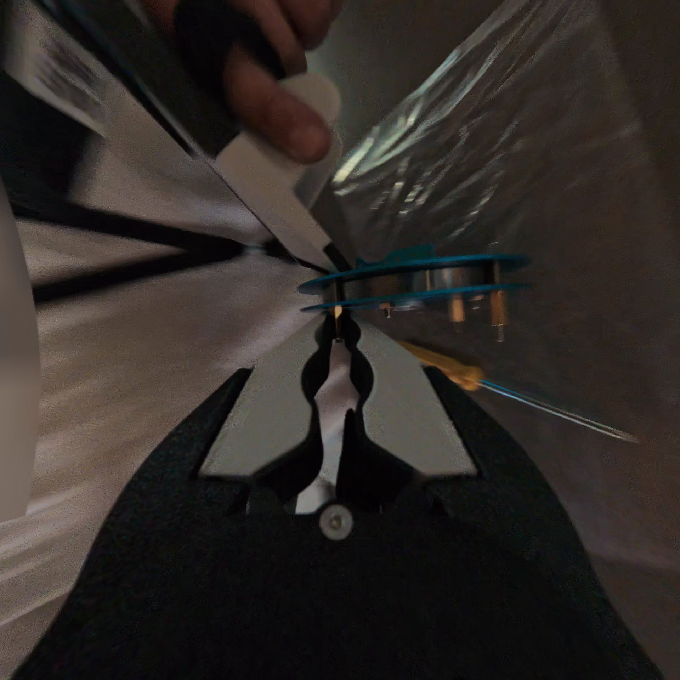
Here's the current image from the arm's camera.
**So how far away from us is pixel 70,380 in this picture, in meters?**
0.187 m

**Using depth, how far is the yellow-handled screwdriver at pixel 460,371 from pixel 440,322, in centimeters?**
4.0 cm

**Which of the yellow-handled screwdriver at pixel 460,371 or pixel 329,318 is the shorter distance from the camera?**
pixel 329,318

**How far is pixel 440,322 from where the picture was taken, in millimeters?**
215 mm

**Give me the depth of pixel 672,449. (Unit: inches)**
5.4 in

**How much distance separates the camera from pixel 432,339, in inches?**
8.7 in

